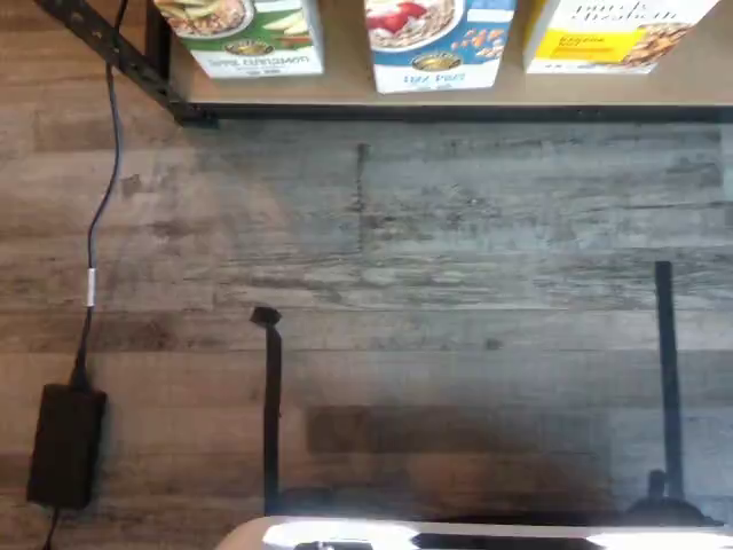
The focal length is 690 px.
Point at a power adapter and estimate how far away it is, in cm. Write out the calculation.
Pixel: (72, 411)
Edges: (56, 509), (75, 388)
Apparent size = sqrt((75 - 56)**2 + (509 - 388)**2) = 122 px
Real size ~ 14.3 cm
Depth = focal length * real size / apparent size = 690 * 14.3 / 122 = 80.9 cm
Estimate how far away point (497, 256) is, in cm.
81.1
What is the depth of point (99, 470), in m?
0.836
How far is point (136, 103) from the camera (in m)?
0.850
